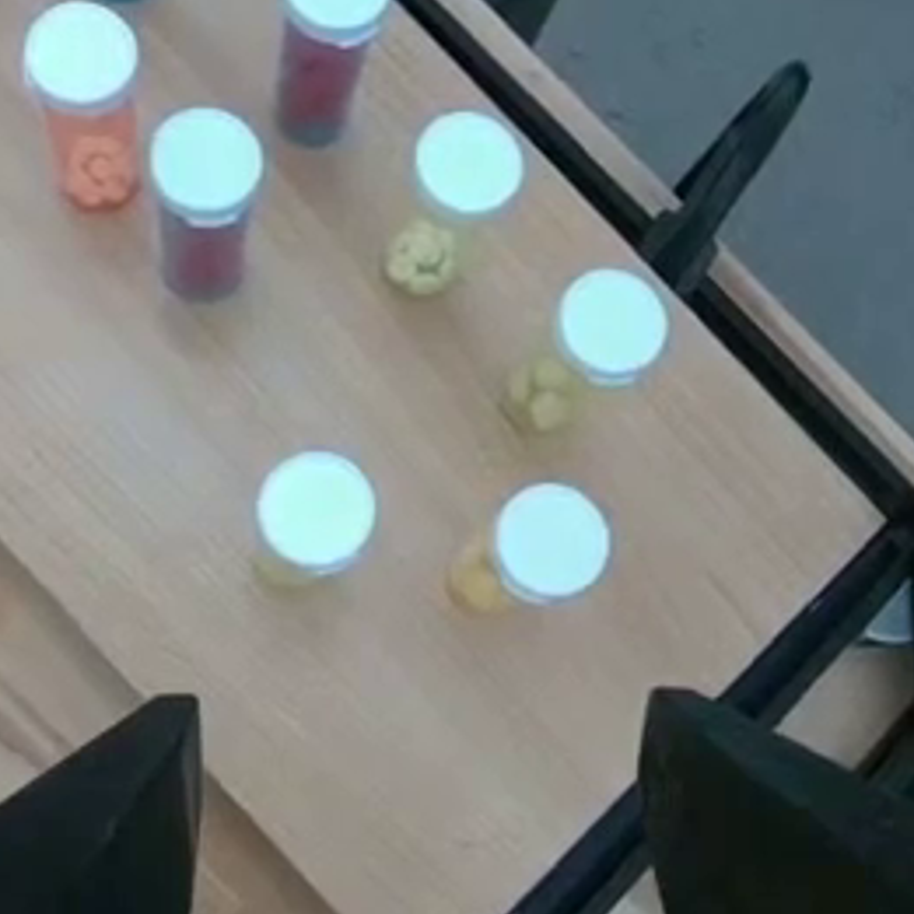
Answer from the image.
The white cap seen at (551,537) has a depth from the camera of 25.9 cm.
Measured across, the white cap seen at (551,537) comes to 2.6 cm.
